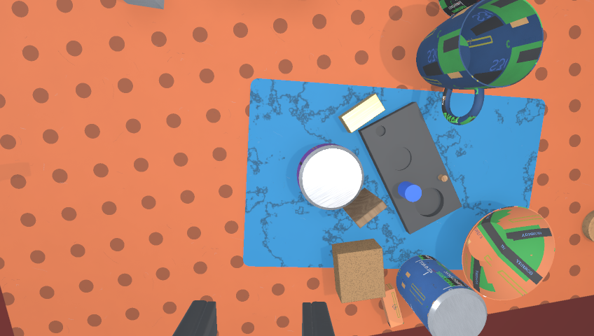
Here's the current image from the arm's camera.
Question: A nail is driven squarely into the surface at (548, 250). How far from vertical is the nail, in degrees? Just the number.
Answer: 58

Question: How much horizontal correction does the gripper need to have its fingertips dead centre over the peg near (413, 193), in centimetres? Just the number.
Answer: 20.4

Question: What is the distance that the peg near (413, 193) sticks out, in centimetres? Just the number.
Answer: 2.5

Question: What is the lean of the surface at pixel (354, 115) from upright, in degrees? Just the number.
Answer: 90

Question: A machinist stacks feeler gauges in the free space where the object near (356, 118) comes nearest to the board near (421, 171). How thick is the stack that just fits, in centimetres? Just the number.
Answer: 0.6

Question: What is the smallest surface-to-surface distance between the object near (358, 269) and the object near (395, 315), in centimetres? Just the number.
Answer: 0.6

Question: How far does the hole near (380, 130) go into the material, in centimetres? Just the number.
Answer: 0.5

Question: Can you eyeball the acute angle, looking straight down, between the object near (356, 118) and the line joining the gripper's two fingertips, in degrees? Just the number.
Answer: 35

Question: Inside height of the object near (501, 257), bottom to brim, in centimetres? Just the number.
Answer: 4.7

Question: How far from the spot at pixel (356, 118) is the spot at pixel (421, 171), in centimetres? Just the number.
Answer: 11.9

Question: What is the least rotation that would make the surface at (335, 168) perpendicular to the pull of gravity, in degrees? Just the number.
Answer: 0

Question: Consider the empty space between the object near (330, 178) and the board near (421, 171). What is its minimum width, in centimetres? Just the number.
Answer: 2.1

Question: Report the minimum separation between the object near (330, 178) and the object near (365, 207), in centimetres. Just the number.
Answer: 0.6

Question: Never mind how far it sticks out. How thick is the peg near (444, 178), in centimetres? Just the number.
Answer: 0.9

